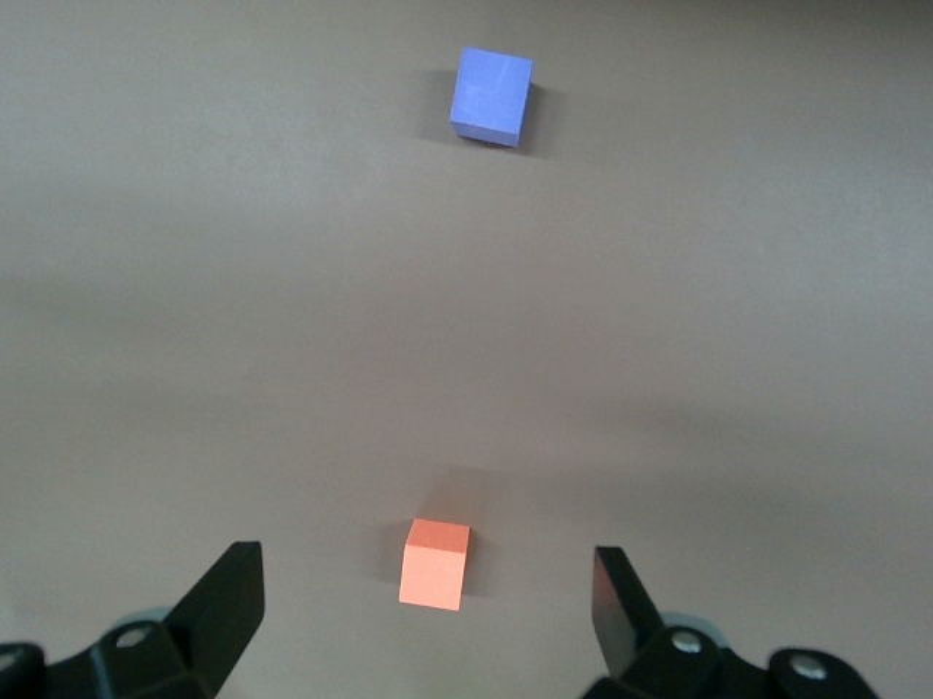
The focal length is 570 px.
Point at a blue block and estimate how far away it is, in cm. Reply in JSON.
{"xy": [493, 80], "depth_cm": 46.7}
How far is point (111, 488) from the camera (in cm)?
61.7
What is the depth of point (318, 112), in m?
0.537
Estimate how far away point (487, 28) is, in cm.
51.5
